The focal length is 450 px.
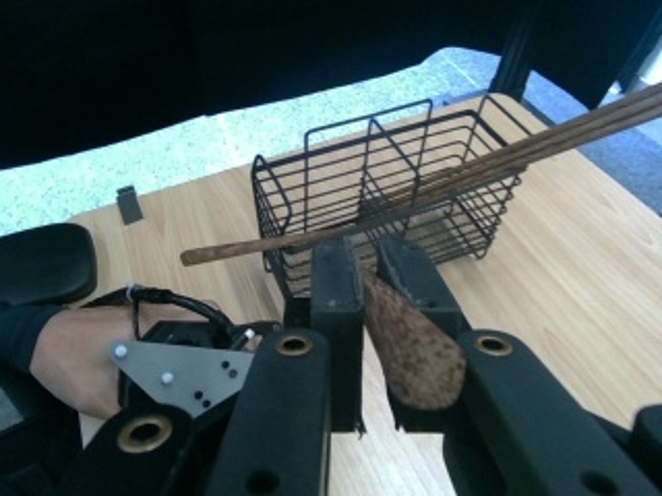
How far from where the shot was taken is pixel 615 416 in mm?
353

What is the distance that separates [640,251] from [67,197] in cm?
148.4

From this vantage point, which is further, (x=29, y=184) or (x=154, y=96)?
(x=29, y=184)

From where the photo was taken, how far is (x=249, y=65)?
1296 mm

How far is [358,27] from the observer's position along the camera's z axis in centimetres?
137.3

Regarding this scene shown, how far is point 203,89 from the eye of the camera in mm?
1281

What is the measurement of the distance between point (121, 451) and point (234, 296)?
373mm

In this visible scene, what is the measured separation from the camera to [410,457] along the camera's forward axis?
332 mm

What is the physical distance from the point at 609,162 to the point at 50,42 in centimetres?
165.3

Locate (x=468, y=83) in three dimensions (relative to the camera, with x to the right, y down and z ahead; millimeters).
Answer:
(528, -632, 1731)

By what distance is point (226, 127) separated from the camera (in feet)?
5.12

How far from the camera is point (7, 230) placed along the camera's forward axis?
131.0 cm

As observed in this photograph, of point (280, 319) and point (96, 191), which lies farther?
point (96, 191)

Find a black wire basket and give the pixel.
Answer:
(383, 187)

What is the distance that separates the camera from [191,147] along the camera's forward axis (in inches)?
59.47

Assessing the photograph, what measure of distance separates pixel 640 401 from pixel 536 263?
0.15 metres

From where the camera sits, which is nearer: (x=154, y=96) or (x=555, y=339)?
(x=555, y=339)

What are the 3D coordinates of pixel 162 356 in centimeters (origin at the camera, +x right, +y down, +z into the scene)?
(-8.7, 5.6, 22.8)
